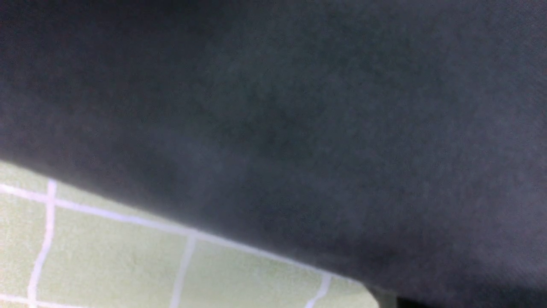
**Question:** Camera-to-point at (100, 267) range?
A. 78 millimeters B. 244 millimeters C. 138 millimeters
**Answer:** C

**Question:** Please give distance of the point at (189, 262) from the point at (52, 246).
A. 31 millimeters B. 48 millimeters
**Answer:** B

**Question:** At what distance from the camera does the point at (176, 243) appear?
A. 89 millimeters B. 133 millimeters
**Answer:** B

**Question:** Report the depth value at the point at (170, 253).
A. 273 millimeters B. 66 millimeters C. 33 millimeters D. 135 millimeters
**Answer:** D

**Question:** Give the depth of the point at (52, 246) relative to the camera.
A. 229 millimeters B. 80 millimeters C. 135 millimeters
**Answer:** C

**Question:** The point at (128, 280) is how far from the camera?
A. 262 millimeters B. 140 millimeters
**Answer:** B

